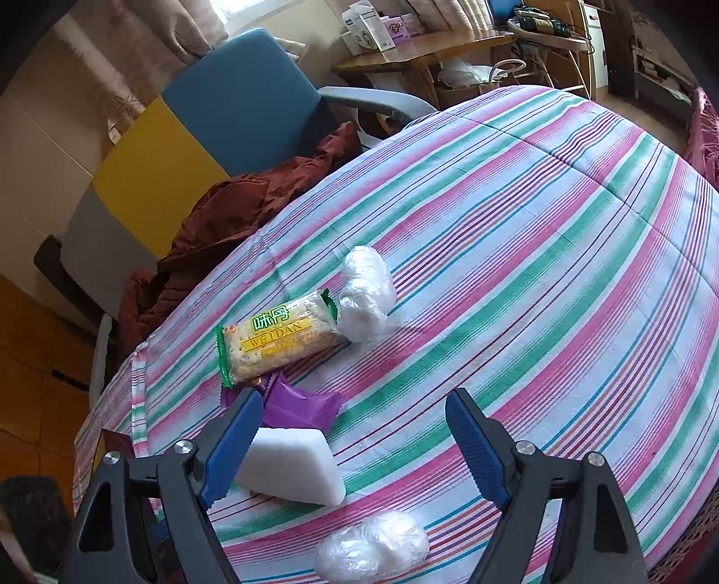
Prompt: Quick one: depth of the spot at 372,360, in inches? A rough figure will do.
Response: approximately 8 inches

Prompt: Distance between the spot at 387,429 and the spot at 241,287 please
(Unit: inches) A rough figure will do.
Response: approximately 10 inches

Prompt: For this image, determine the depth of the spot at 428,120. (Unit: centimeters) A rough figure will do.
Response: approximately 33 centimeters

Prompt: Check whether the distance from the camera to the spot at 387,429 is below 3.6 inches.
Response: no

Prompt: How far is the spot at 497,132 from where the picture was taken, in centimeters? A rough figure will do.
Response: approximately 26 centimeters

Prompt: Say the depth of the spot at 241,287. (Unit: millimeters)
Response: approximately 322 millimeters

